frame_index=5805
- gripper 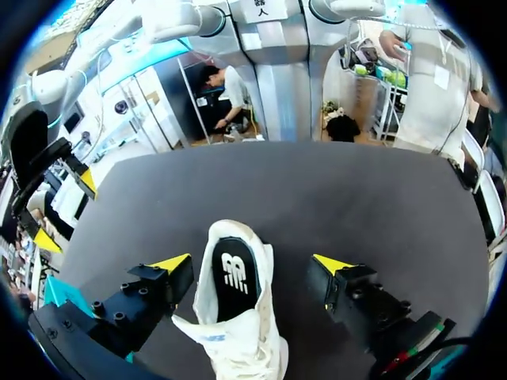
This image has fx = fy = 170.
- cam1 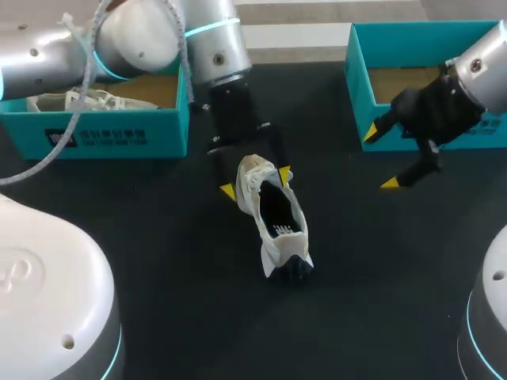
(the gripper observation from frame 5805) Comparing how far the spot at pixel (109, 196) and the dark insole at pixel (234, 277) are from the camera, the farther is the spot at pixel (109, 196).
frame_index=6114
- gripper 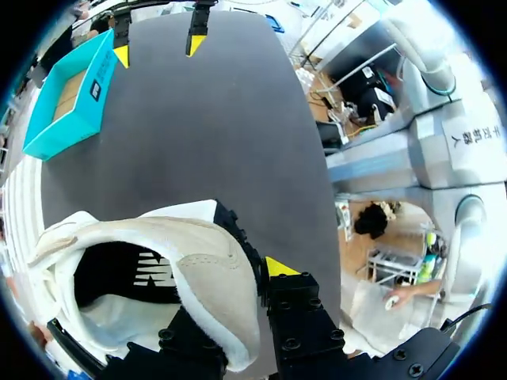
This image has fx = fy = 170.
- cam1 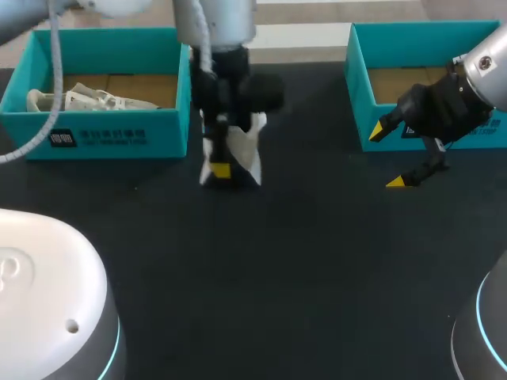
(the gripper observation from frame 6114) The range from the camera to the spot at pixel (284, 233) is 42 cm.
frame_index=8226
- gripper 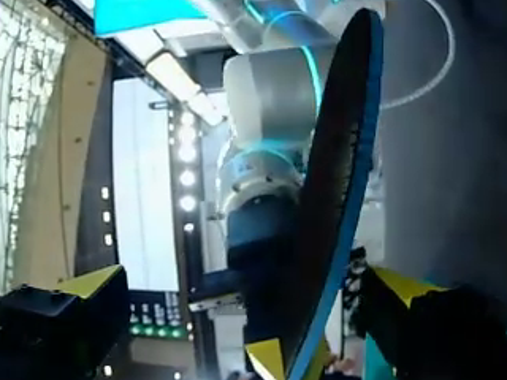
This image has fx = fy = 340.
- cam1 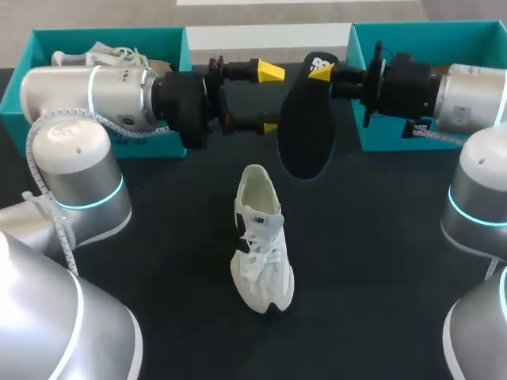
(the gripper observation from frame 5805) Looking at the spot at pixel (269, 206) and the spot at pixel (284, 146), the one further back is the spot at pixel (284, 146).
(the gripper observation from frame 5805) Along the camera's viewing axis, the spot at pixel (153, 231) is 36 cm out.
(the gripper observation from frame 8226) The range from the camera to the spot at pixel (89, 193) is 578 cm.
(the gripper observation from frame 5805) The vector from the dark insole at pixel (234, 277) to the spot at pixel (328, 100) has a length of 259 cm.
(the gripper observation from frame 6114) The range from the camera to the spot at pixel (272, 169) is 43 cm.
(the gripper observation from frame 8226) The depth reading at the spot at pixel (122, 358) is 623 cm.
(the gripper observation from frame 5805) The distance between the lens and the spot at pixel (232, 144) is 52 cm.
